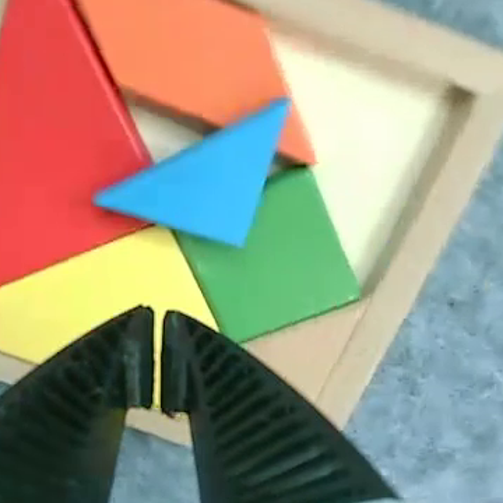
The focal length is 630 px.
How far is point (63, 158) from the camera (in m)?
0.143
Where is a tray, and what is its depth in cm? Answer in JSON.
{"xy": [496, 108], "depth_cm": 13.9}
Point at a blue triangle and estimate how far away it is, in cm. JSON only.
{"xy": [201, 179], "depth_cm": 13.8}
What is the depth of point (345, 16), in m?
0.137
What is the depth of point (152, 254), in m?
0.151
